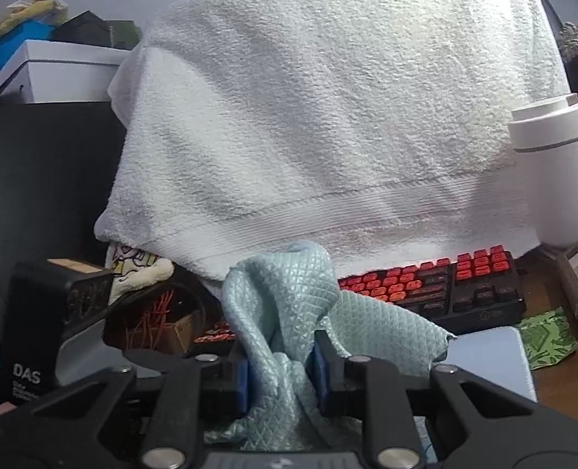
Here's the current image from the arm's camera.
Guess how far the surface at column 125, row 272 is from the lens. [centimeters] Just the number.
48.3
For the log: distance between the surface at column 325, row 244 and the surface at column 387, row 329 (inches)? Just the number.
13.3
